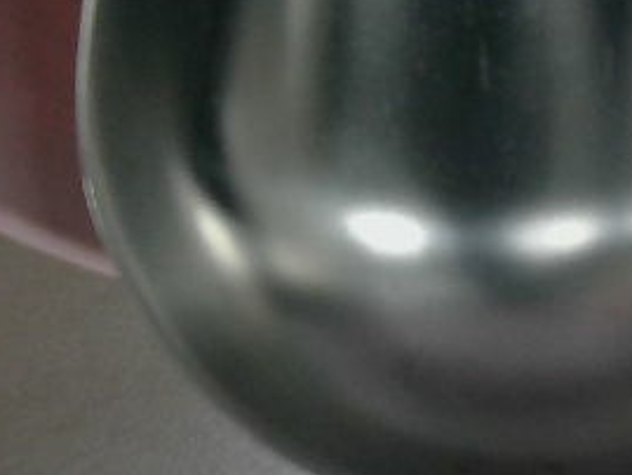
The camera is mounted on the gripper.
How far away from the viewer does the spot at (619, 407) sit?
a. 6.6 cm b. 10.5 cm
b
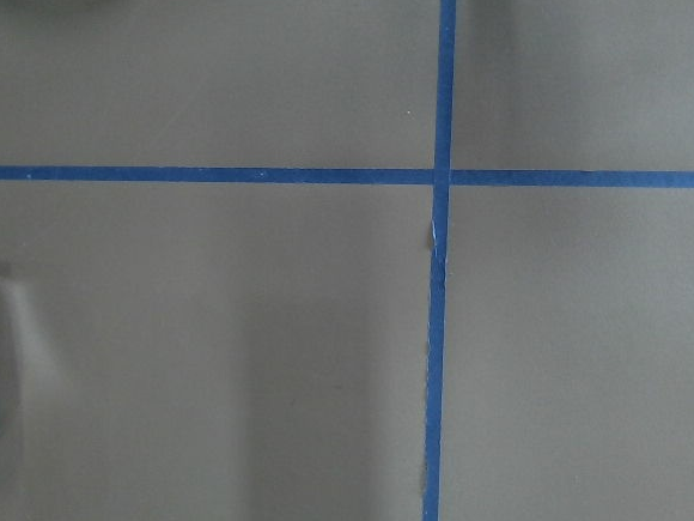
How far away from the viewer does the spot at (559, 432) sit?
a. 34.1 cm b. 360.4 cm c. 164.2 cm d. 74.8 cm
a
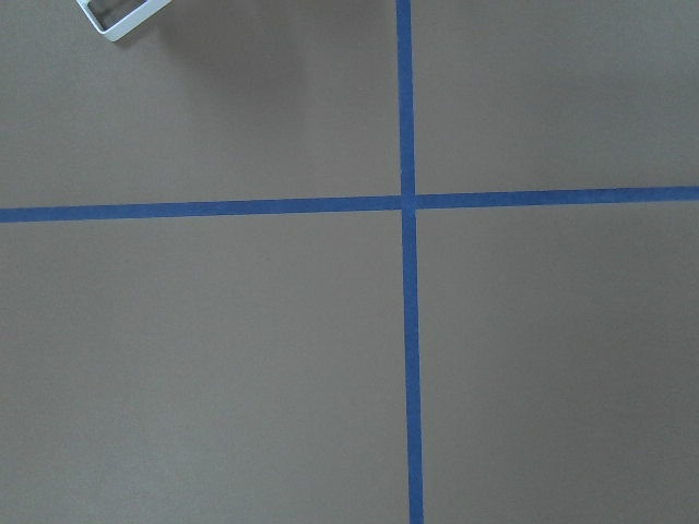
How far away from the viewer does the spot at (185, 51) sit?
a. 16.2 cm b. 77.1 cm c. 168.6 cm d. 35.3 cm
d
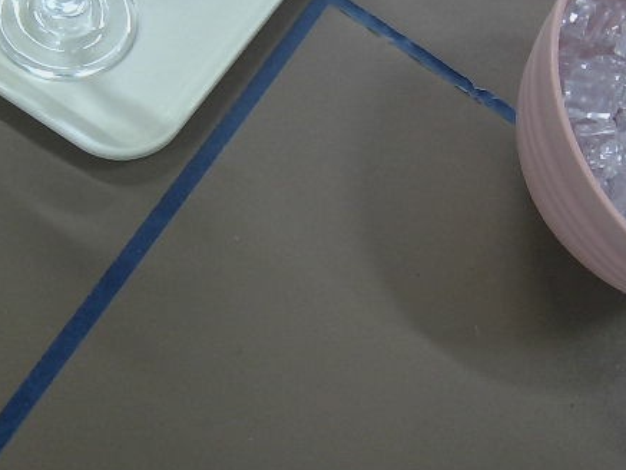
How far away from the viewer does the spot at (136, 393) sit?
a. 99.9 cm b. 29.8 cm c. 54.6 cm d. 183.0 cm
b
